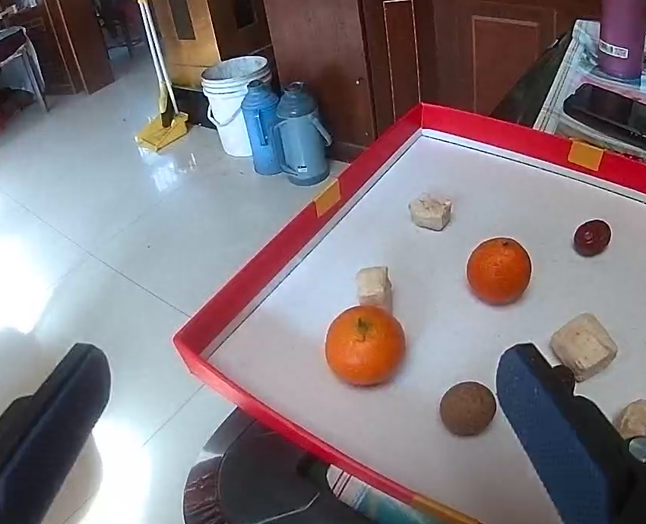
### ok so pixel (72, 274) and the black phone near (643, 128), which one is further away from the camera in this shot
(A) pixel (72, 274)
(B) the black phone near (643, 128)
(A)

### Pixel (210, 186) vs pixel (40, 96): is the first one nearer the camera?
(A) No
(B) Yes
(B)

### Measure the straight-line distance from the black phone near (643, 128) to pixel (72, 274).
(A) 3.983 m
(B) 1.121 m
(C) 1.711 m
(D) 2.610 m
(C)

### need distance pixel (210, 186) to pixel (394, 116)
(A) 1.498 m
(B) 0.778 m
(B)

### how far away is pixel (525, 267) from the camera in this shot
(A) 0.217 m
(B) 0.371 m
(A)

